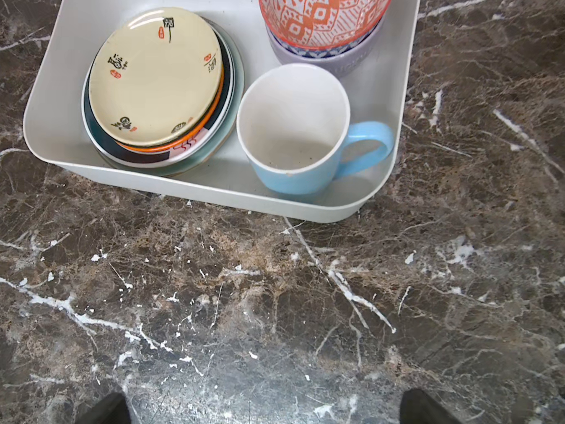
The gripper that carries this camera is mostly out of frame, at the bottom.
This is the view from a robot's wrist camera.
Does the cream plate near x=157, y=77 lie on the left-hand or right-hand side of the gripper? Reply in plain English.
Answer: Going by the photo, left.
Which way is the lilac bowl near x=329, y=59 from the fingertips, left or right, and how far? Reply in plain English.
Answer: Estimate: 0.060 metres to the right.
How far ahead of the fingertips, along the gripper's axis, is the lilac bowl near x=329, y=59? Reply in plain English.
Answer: Roughly 0.233 metres.
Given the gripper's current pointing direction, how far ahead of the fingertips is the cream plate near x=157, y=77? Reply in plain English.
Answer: It's 0.311 metres.
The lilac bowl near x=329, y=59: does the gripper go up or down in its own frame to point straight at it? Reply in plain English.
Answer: In gripper coordinates, pointing straight at the lilac bowl near x=329, y=59 requires the gripper to move up.
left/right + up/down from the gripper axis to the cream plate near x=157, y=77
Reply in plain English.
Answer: Go 0.121 metres to the left and 0.103 metres up.
